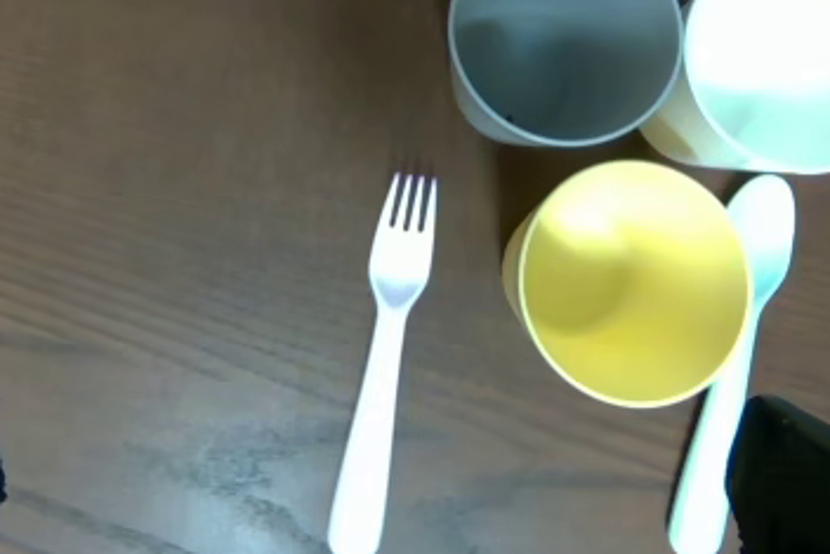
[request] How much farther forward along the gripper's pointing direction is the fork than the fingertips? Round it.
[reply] 0.21 m.
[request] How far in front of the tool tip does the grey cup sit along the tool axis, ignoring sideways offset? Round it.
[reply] Roughly 0.24 m.
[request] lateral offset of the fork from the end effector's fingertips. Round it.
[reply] Around 0.02 m to the right.
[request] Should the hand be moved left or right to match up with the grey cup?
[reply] Right for the grey cup.
